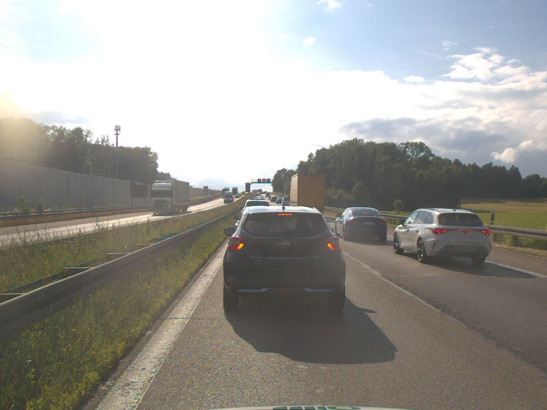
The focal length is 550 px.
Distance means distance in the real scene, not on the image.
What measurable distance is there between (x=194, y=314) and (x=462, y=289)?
492 cm

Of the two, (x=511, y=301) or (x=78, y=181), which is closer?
(x=511, y=301)

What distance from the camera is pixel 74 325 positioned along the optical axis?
17.6ft

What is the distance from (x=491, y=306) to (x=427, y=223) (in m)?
6.63

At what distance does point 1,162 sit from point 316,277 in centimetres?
5387

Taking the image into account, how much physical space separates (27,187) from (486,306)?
5960 centimetres

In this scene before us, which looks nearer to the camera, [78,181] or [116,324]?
[116,324]

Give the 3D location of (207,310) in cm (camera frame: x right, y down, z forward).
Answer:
(-94, 143, 787)

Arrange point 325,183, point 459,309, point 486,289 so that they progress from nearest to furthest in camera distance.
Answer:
1. point 459,309
2. point 486,289
3. point 325,183

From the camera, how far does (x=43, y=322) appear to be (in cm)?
510

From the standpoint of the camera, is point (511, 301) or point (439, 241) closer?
point (511, 301)

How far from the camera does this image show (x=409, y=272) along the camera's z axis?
489 inches

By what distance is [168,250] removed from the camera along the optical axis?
11.9 meters

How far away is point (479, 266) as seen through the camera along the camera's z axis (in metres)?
14.2

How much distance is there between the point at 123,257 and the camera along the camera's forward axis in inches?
345

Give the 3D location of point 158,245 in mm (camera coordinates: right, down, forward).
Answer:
(-2201, 746, 10638)

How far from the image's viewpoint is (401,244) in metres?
17.1

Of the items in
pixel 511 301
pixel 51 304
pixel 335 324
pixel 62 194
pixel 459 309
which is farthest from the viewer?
pixel 62 194

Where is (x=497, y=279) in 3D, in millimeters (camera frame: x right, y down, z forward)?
(4699, 1498, 11457)

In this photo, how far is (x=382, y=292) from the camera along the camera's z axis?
9542 millimetres

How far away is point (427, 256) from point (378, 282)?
14.1 feet

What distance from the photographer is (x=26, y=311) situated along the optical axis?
186 inches

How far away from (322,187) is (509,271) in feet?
124
